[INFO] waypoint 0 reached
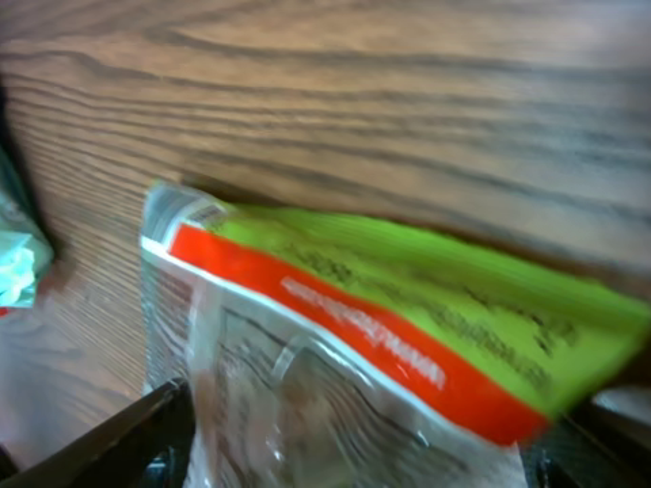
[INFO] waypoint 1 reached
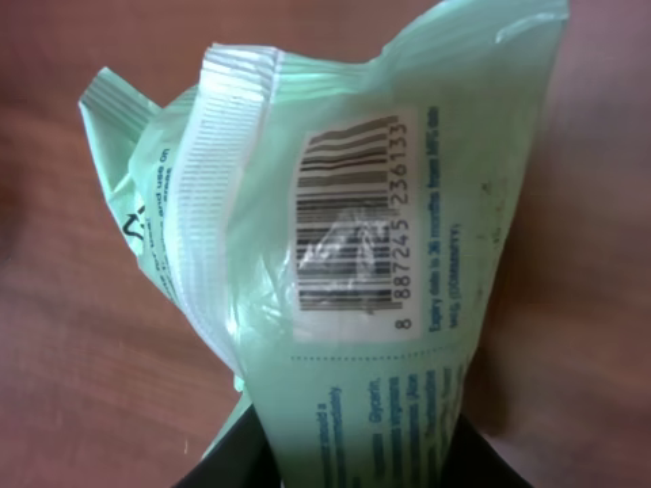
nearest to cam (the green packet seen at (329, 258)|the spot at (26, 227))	The green packet seen at (329, 258)
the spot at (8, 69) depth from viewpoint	171 mm
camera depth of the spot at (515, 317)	123 mm
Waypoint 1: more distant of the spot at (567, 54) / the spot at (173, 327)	The spot at (173, 327)
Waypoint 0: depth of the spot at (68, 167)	217 mm
